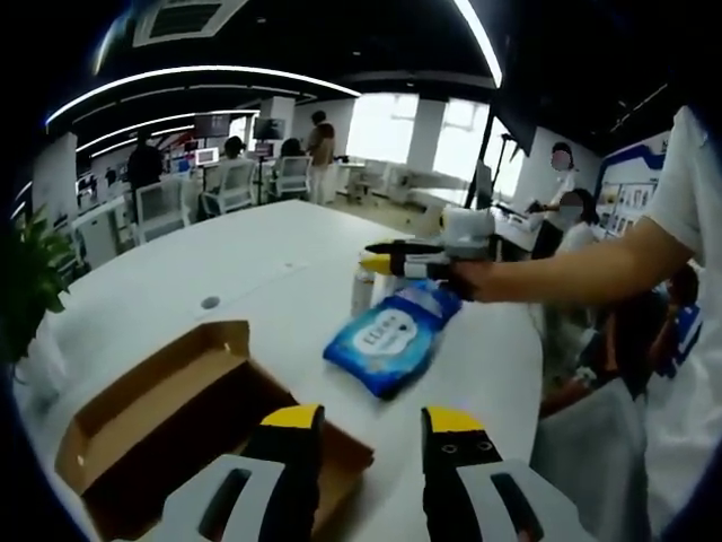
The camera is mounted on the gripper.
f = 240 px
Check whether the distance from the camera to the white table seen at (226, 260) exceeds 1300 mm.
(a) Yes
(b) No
b
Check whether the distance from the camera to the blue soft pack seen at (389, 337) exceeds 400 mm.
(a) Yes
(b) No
b
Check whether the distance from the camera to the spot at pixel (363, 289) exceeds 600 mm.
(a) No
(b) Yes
a
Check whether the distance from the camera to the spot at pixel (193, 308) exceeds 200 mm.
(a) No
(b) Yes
b
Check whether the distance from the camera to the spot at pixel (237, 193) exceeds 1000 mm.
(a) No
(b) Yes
b
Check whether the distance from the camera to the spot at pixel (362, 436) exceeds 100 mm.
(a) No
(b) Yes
b
